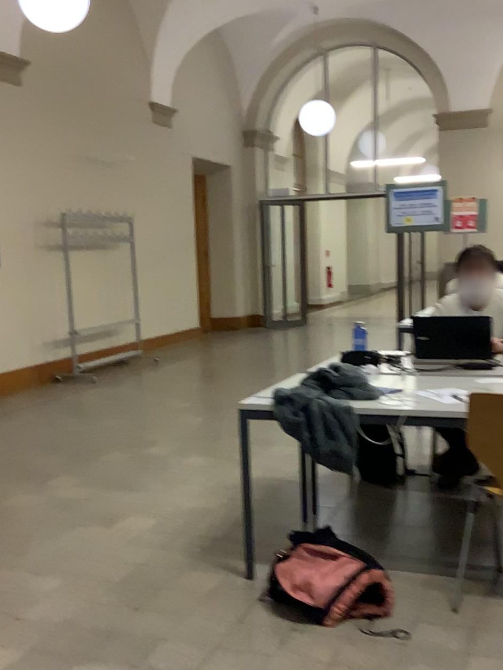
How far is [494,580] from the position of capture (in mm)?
3326

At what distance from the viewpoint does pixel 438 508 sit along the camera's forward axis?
13.8 feet

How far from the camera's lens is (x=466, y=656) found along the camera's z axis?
107 inches

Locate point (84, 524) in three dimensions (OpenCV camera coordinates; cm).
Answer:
(-81, 92, 412)

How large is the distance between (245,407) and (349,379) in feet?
1.53

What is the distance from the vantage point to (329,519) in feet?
13.6

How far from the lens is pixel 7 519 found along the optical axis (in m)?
4.21

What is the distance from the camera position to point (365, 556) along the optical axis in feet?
10.8

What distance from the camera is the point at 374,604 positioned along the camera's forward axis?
301 cm

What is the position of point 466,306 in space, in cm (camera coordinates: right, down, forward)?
(112, -15, 446)

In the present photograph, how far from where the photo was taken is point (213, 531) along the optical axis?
13.0 feet

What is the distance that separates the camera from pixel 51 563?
142 inches

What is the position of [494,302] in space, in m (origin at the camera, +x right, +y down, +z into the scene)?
(1.25, -0.17, 4.39)
